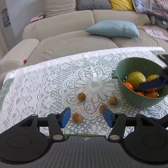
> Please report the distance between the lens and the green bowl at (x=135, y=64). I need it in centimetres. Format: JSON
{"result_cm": 32.2}
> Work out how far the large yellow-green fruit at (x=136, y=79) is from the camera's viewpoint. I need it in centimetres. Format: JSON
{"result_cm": 26.5}
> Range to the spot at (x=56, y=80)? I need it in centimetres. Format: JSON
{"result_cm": 40.0}
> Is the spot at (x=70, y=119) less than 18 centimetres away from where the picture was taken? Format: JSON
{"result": false}
